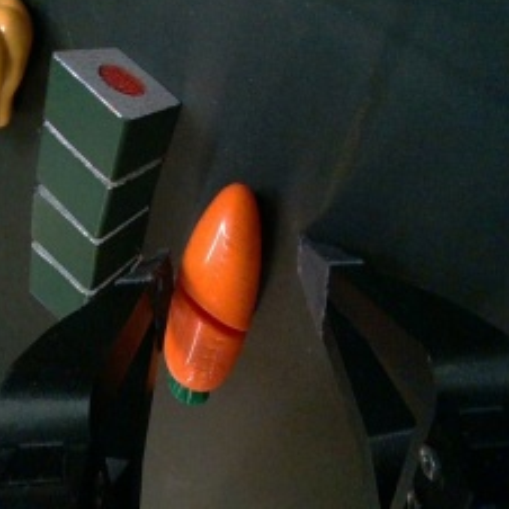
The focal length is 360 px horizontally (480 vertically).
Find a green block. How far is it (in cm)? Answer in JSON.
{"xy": [88, 260], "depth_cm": 14.9}
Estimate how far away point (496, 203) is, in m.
0.111
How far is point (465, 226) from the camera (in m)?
0.116
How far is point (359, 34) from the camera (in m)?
0.117
